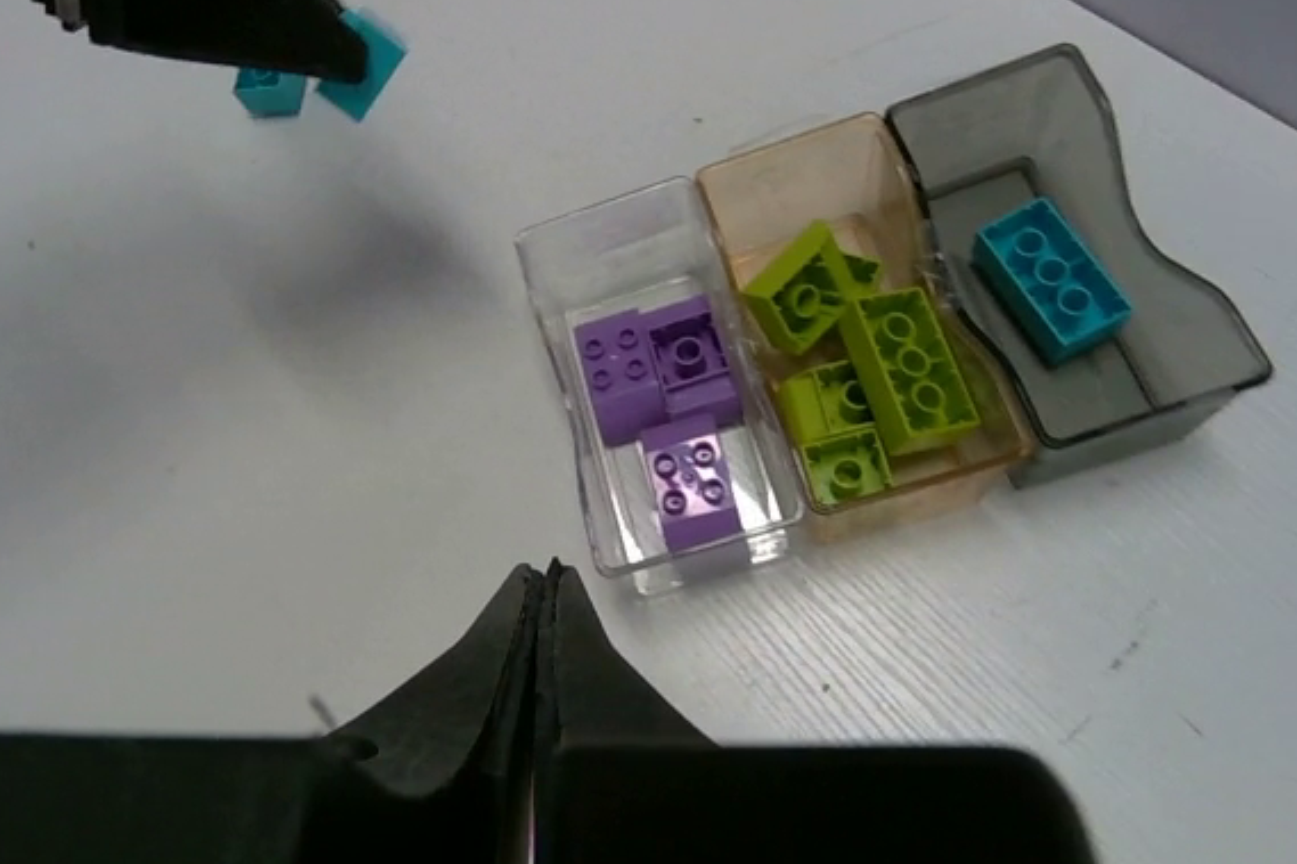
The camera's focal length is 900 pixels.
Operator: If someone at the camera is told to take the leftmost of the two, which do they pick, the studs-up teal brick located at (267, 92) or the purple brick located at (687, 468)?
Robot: the studs-up teal brick
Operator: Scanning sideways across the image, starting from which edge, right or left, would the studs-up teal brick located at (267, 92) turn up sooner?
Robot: left
